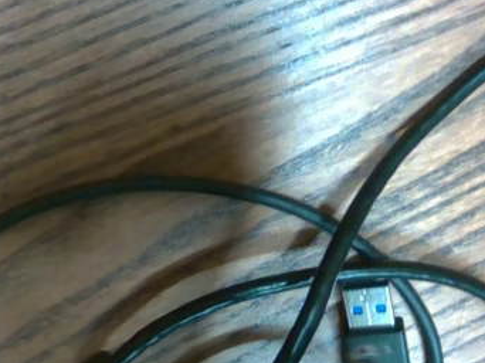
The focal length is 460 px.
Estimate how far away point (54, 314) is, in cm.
12.6
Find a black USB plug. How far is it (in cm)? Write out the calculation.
Pixel: (373, 338)
Edge pixels: (345, 342), (404, 337)
Apparent size = √((404 − 345)² + (342 − 337)²) = 59 px
Physical size ≈ 1.6 cm
Depth = focal length × physical size ÷ apparent size = 460 × 1.6 ÷ 59 = 12.5 cm
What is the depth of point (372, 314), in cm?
12.2
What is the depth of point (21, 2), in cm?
10.5
